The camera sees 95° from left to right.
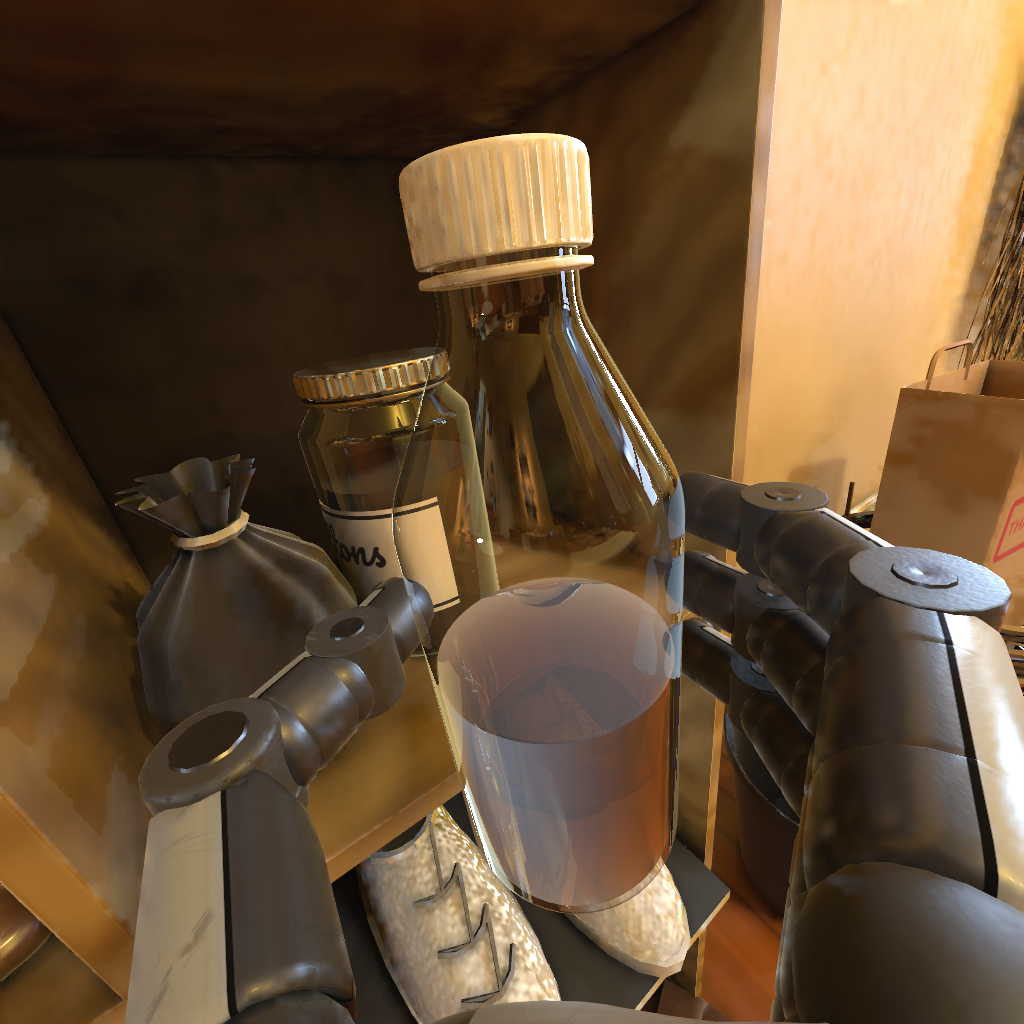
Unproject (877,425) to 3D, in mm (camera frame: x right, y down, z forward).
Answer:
(809, -191, 1038)

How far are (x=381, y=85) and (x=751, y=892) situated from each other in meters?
0.917

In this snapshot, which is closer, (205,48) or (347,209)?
(205,48)

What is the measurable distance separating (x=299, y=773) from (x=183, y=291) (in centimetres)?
31.9

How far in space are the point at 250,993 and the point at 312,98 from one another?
31.4cm

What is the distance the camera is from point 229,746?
8.0cm

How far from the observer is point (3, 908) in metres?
0.159

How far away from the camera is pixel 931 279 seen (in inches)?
38.52

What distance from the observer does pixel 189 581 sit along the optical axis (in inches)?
7.39

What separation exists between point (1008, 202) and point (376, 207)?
5.105 ft

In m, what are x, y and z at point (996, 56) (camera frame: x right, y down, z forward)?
(0.888, -0.835, 0.860)

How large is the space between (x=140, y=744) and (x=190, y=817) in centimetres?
18.2

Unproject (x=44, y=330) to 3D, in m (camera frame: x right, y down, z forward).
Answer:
(-0.261, -0.101, 0.261)

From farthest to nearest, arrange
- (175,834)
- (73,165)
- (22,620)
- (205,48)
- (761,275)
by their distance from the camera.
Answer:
(761,275) → (73,165) → (205,48) → (22,620) → (175,834)

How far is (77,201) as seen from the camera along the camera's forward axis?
0.836ft

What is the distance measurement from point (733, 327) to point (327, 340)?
271 mm

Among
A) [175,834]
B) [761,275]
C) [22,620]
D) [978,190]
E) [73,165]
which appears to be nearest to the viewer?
[175,834]

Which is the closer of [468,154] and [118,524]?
[468,154]

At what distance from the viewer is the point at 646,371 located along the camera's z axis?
27.9cm

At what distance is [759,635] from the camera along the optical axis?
9.9 centimetres

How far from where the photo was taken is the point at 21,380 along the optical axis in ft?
0.784

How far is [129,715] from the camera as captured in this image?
20.2 cm

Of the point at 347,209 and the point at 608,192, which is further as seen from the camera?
the point at 347,209
